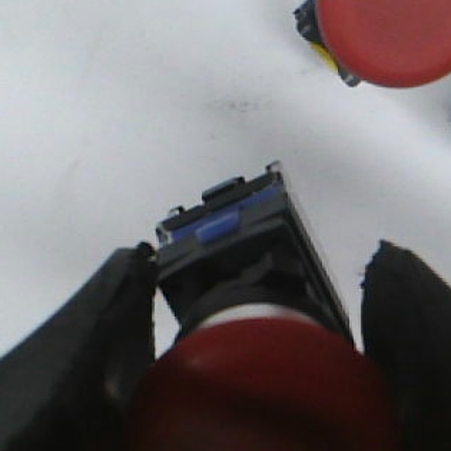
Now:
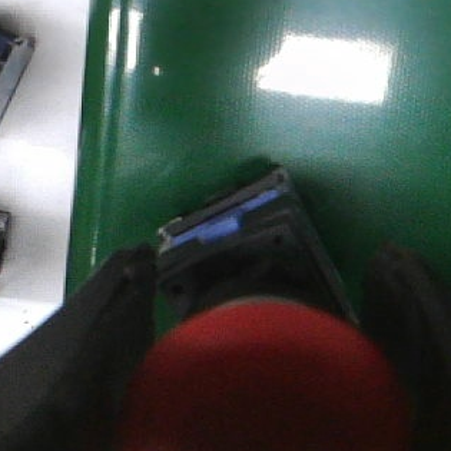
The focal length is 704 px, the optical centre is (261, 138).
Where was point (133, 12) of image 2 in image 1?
out of view
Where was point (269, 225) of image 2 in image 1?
moved
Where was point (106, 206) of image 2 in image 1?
out of view
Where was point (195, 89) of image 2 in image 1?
out of view
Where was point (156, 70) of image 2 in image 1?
out of view
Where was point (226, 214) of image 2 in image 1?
moved
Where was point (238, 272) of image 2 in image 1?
moved
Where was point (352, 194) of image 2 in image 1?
out of view
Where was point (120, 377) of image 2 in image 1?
on the gripper
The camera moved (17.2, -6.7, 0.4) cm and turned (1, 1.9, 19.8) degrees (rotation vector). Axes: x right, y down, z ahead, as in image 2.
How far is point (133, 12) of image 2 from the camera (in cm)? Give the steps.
In image 1: out of view, so can't triangulate
Depth by eye ≈ 16.0 cm
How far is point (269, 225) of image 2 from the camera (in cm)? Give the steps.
In image 1: it moved, so can't triangulate
Depth by eye ≈ 13.7 cm
